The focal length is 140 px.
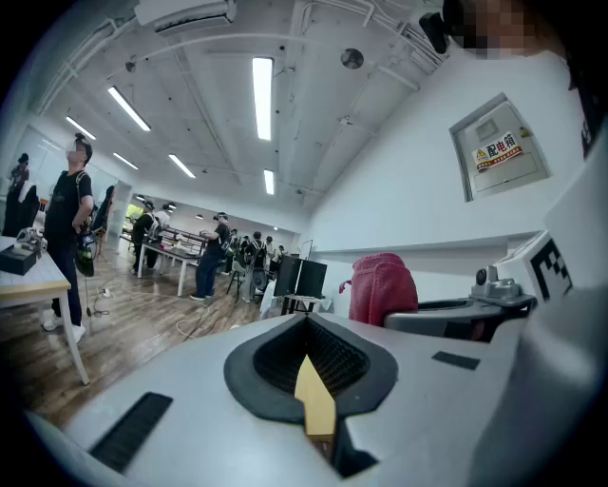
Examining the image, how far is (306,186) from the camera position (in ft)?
12.920

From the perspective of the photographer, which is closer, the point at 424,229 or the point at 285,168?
the point at 424,229

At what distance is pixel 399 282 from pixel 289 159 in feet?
11.364

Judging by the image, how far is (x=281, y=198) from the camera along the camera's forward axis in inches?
202.14

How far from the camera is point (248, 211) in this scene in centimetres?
486.3

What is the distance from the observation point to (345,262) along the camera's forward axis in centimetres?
206.6

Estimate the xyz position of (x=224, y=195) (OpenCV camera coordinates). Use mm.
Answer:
(-2932, -1694, 4678)

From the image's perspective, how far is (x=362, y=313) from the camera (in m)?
0.136

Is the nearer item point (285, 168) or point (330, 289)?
point (330, 289)

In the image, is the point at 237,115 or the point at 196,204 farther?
the point at 196,204

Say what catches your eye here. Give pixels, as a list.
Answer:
- wall panel (497, 146)

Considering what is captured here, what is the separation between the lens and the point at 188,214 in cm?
490.8

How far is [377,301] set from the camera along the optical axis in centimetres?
12.8

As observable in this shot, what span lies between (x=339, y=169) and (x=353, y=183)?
2.771 feet

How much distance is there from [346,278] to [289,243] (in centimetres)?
402.1

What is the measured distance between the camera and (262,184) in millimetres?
4539

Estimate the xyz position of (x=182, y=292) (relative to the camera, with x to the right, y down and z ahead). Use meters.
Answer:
(-2.437, 1.004, 2.256)

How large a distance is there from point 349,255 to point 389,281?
1.974 m
